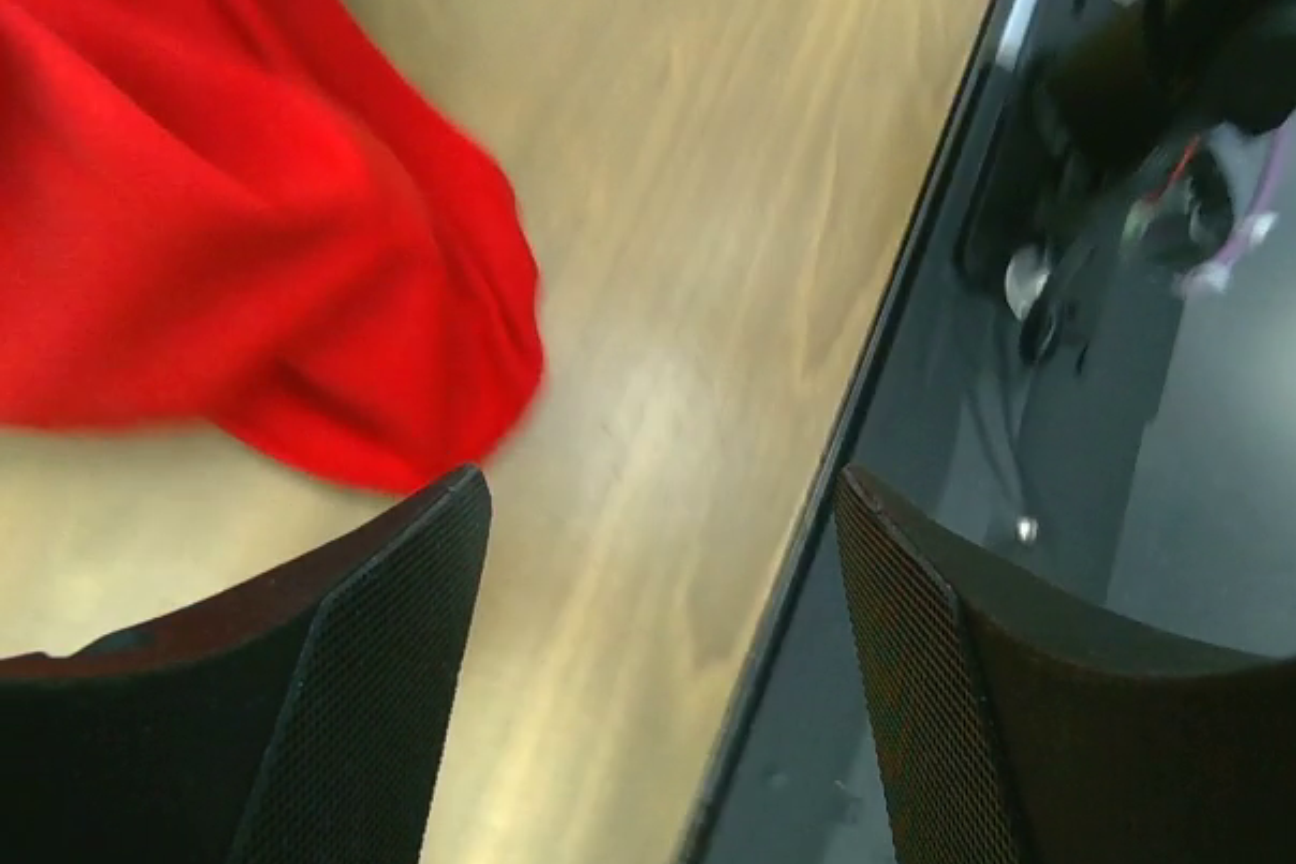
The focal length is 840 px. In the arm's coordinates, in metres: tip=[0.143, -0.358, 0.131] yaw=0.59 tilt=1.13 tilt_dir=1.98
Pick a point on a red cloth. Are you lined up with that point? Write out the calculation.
Red cloth: pixel (254, 241)
Where the gripper would land if it went straight down: (538, 519)
Error right in the picture: about -0.078 m
Error up in the picture: about 0.058 m
Picture right, in the arm's axes = (cos(yaw), sin(yaw)) = (cos(0.59), sin(0.59)) = (0.831, 0.556)
Picture up, in the arm's axes = (-sin(yaw), cos(yaw)) = (-0.556, 0.831)
Move = error right * picture right + error up * picture up = -0.078 * (0.831, 0.556) + 0.058 * (-0.556, 0.831) = (-0.097, 0.005) m
Goal = tip + move = (0.143, -0.358) + (-0.097, 0.005) = (0.046, -0.353) m
Length of the move = sqrt((-0.097)^2 + 0.005^2) = 0.097 m
Lined up (within 0.02 m)? 0.097 >= 0.02, so no
